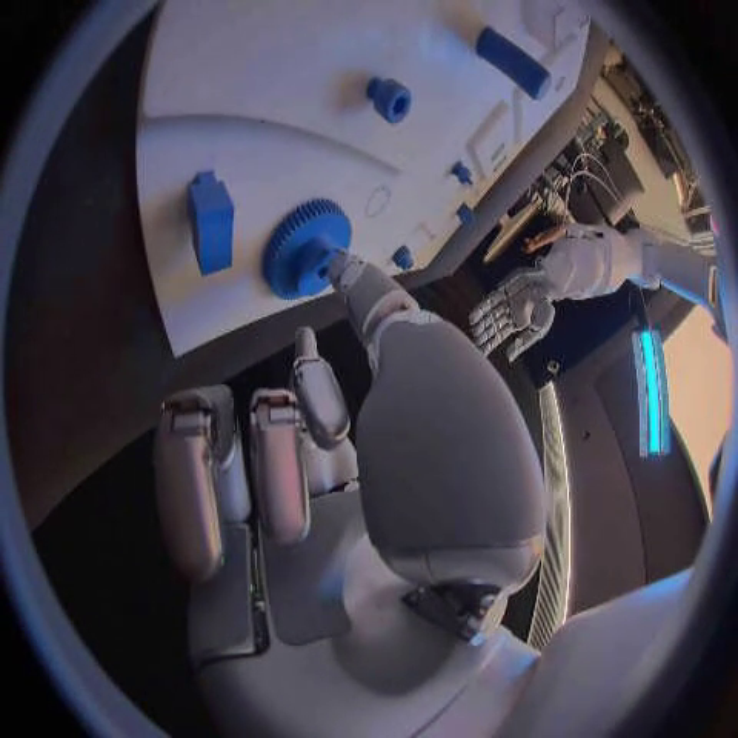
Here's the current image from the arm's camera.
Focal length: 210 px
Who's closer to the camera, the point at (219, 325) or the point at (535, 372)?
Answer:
the point at (219, 325)
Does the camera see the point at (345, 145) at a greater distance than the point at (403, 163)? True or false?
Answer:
false
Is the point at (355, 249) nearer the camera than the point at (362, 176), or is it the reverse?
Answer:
the point at (362, 176)
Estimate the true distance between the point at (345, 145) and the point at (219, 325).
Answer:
approximately 12 centimetres
